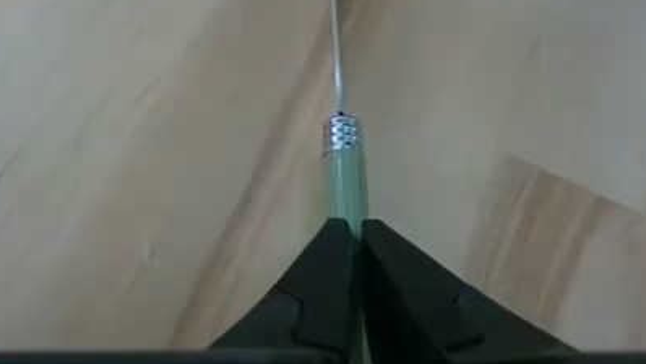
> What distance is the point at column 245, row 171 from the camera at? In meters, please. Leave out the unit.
0.13
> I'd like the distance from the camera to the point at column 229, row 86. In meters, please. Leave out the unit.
0.14
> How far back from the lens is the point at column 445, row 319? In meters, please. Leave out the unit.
0.07
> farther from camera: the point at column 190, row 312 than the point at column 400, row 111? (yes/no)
no
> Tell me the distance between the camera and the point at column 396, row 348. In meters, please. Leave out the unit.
0.08
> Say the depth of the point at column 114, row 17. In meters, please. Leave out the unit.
0.14
